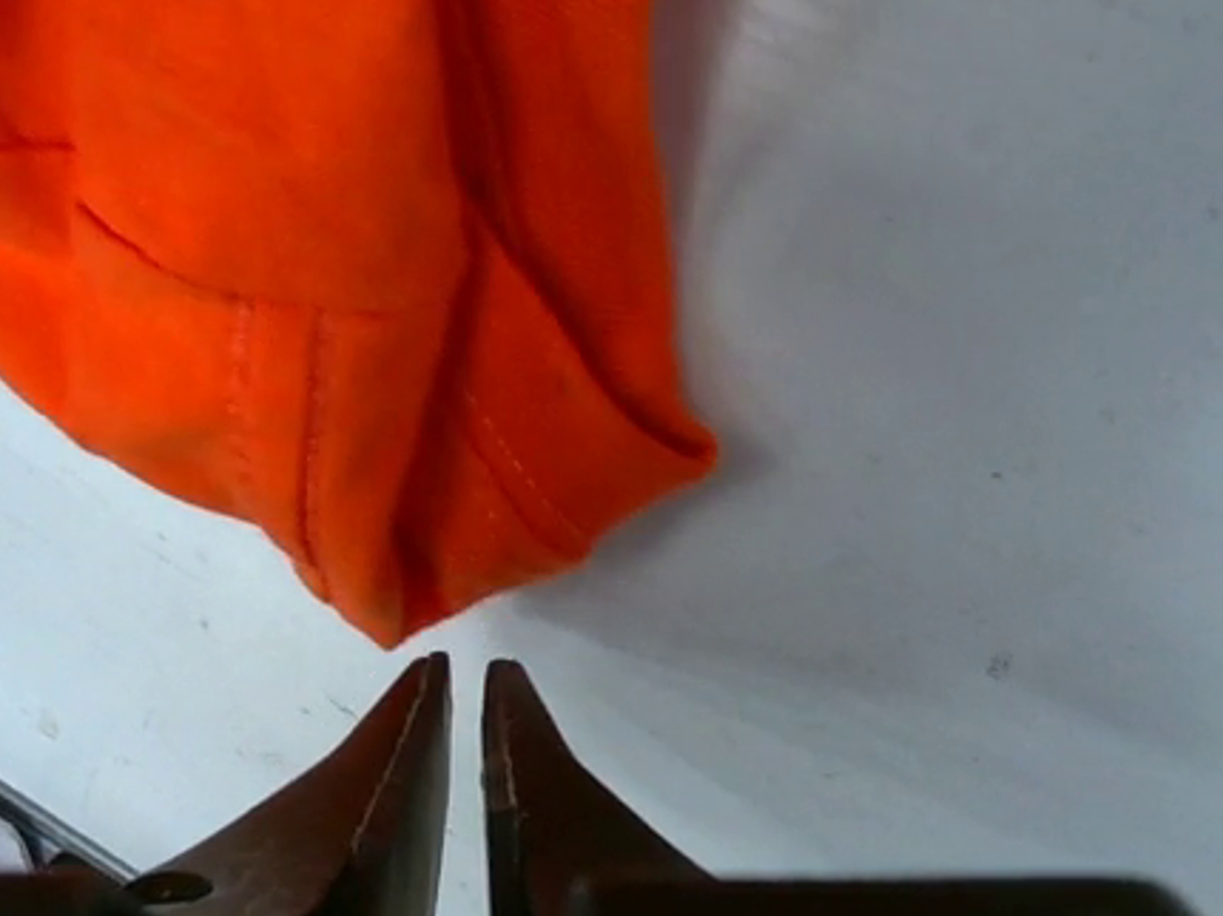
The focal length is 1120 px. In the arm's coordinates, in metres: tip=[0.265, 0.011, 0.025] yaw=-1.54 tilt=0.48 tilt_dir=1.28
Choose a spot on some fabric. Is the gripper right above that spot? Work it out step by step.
Fabric: pixel (263, 157)
Spot straight below the gripper: (517, 608)
Error right in the picture ~ -0.011 m
Error up in the picture ~ 0.074 m
Picture right, in the arm's axes = (cos(yaw), sin(yaw)) = (cos(-1.54), sin(-1.54)) = (0.031, -1.000)
Picture up, in the arm's axes = (-sin(yaw), cos(yaw)) = (1.000, 0.031)
Move = error right * picture right + error up * picture up = -0.011 * (0.031, -1.000) + 0.074 * (1.000, 0.031) = (0.074, 0.013) m
Goal = tip + move = (0.265, 0.011) + (0.074, 0.013) = (0.339, 0.024) m
Length of the move = sqrt(0.074**2 + 0.013**2) = 0.075 m
Lined up (within 0.02 m)? 0.075 >= 0.02, so no
